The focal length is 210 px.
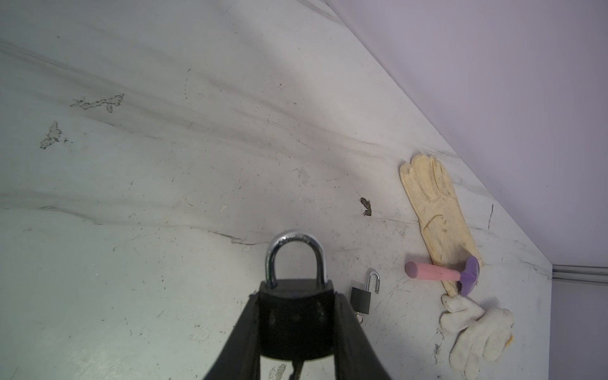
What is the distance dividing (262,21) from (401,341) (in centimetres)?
52.7

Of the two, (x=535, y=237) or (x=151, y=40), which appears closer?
(x=151, y=40)

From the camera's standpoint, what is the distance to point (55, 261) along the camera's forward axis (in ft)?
0.65

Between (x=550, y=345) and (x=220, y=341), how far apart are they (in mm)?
747

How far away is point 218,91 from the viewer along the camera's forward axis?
29.6 cm

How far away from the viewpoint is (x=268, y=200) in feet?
0.96

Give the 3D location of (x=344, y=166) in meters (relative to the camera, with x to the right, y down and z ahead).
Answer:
(0.076, -0.033, 0.358)

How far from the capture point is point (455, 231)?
432mm

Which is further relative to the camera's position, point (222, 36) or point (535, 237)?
point (535, 237)

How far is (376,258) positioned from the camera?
34.6 cm

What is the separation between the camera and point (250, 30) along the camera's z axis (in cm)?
33.9

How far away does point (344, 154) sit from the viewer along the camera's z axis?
36.3 centimetres

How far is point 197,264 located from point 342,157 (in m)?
0.26

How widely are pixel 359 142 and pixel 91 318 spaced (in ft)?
1.31

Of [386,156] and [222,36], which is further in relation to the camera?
[386,156]

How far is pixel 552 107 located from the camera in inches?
14.73

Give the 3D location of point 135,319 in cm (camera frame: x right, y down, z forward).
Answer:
(-16.1, 12.2, 21.1)

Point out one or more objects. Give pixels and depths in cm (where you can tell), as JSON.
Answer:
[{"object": "small black padlock", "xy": [363, 295], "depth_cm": 30.9}, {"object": "silver shackle", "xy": [296, 250]}]
